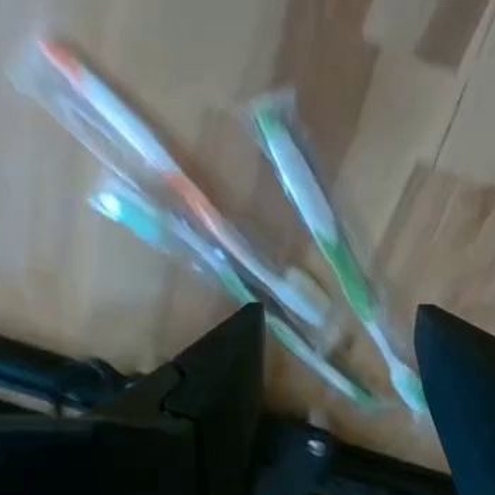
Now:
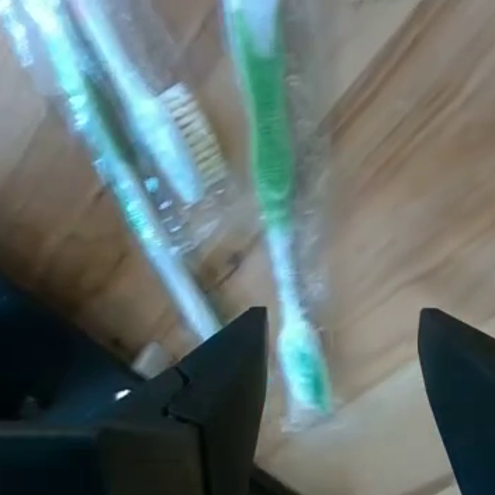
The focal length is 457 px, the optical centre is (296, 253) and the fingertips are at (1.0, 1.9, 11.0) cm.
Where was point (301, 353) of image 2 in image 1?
[407, 383]
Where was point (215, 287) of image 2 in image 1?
[343, 363]
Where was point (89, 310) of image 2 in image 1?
[273, 400]
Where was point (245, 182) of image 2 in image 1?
[343, 304]
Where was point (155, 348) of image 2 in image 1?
[316, 408]
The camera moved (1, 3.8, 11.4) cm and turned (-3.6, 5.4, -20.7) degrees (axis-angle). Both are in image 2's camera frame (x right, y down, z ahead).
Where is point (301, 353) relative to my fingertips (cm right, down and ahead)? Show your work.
In image 1: (407, 383)
Lens distortion: small
With the camera's turn undone = (407, 383) rotated by (3.6, -5.4, 20.7) degrees = (316, 374)
Shift in y = 374 - 353 = 21 px
Pixels from centre = 374 - 253 = 121 px
Depth = (focal length * move down - pixels from centre * move ahead) / shift = (457 * 3.8 - 121 * 11.4) / 21 = (1736.6 - 1379.4) / 21 = 357.2 / 21 = 17.0 cm
Right of the camera = (x - centre x) * depth / focal length = (301 - 296) * 17.0 / 457 = 0.2 cm
Down from the camera = (y - centre y) * depth / focal length = (353 - 253) * 17.0 / 457 = 3.7 cm
Offset = (right, down, depth) - fingertips = (0.2, 3.7, 17.0) - (1.0, 1.9, 11.0) = (-0.8, 1.8, 6.0) cm
Between the fingers? no
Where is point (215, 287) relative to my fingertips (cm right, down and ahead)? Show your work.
In image 1: (343, 363)
Lens distortion: small
With the camera's turn undone = (343, 363) rotated by (3.6, -5.4, 20.7) degrees = (264, 335)
Shift in x = 264 - 215 = 49 px
Pixels from centre = 264 - 296 = -32 px
Depth = (focal length * move right - pixels from centre * move ahead) / shift = (457 * 1 - (-32) * 11.4) / 49 = (457 - (-364.8)) / 49 = 821.8 / 49 = 16.8 cm
Right of the camera = (x - centre x) * depth / focal length = (215 - 296) * 16.8 / 457 = -3.0 cm
Down from the camera = (y - centre y) * depth / focal length = (287 - 253) * 16.8 / 457 = 1.2 cm
Offset = (right, down, depth) - fingertips = (-3.0, 1.2, 16.8) - (1.0, 1.9, 11.0) = (-4.0, -0.7, 5.8) cm
Between the fingers? no
